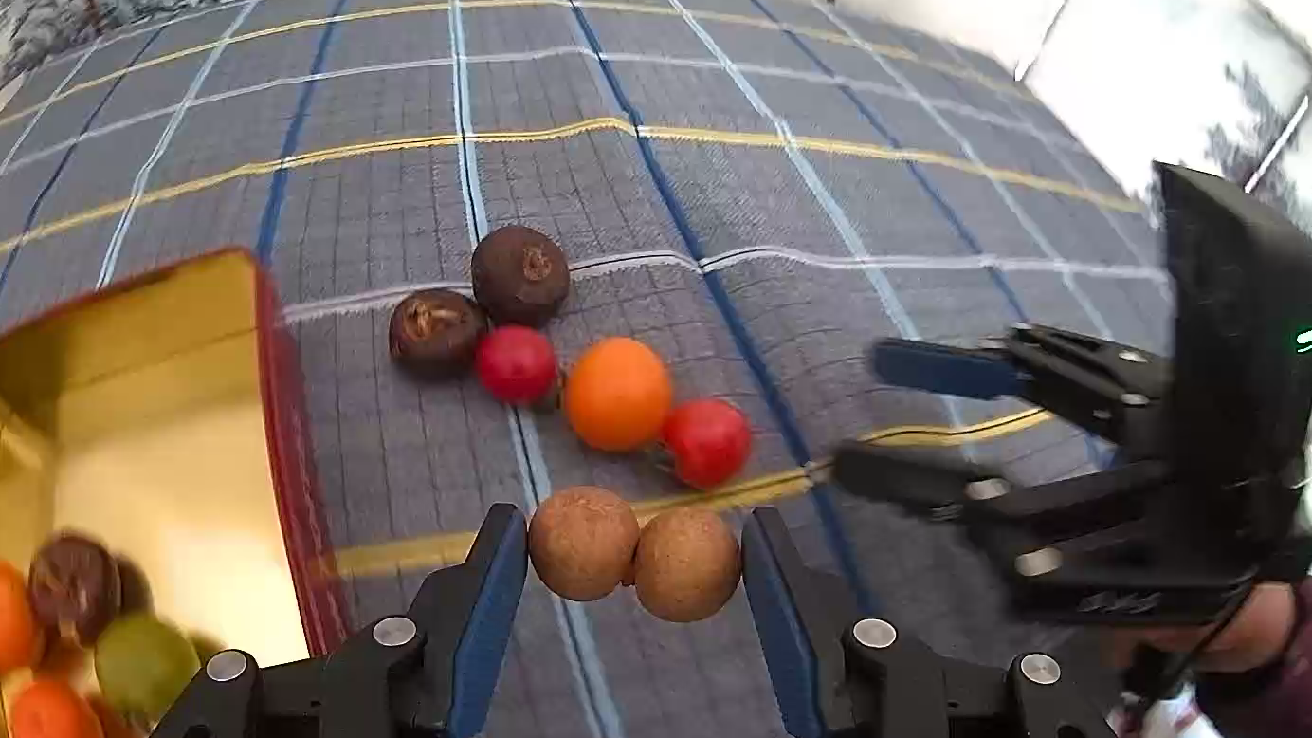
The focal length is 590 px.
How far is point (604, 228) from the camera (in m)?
0.271
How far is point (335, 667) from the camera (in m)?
0.063
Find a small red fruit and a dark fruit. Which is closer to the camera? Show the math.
Small red fruit: pixel (705, 434), depth: about 19.2 cm
Dark fruit: pixel (521, 280), depth: about 21.5 cm
Compare the depths: 19.2 < 21.5
Closer: small red fruit
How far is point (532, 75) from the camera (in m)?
0.348
